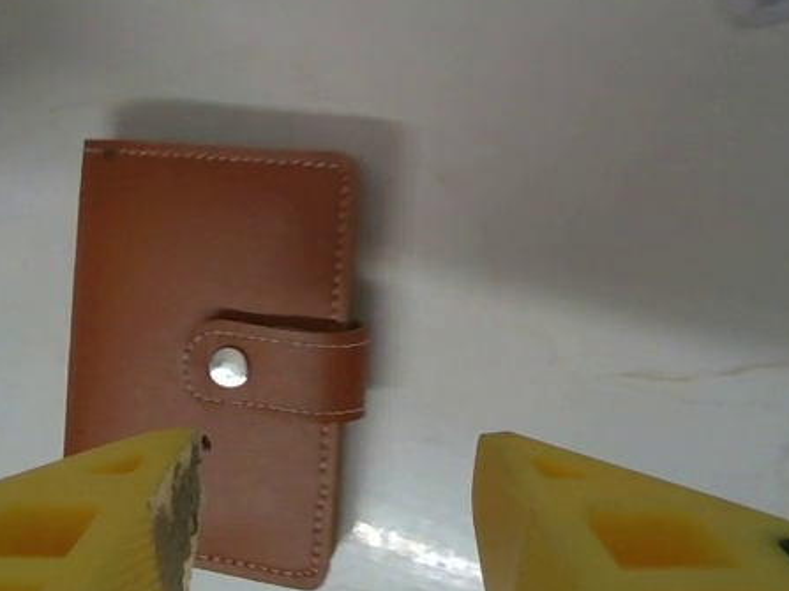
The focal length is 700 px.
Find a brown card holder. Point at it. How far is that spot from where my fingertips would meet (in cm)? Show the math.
Where the fingertips would meet: at (338, 463), depth ~ 9.4 cm
Brown card holder: at (216, 251), depth ~ 16.6 cm
Ahead = object depth - fingertip depth = 16.6 - 9.4 = 7.2 cm
Right of the fingertips ~ -2.8 cm
Down from the fingertips ~ -2.5 cm
Distance = sqrt(ahead**2 + right**2 + down**2) = sqrt(7.2**2 + (-2.8)**2 + (-2.5)**2) = 8.1 cm
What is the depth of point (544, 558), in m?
0.066
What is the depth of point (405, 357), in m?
0.174
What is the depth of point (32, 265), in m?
0.203
